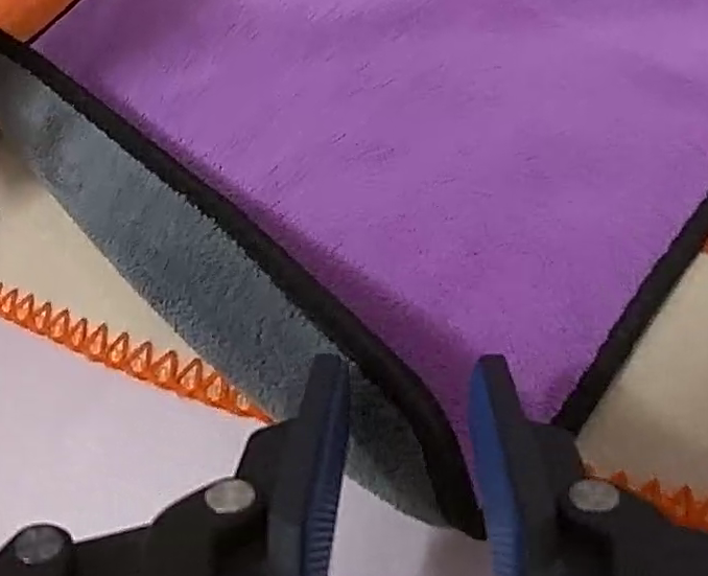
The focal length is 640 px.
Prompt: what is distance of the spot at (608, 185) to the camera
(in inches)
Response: 7.0in.

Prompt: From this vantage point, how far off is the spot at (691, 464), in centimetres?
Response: 14.4cm.

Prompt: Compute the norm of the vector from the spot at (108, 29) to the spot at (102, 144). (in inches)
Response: 3.7in.

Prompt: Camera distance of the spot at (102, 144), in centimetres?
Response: 20.3cm.

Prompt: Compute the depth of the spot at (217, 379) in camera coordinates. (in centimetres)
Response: 18.3cm.

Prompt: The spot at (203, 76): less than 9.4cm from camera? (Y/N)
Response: N.

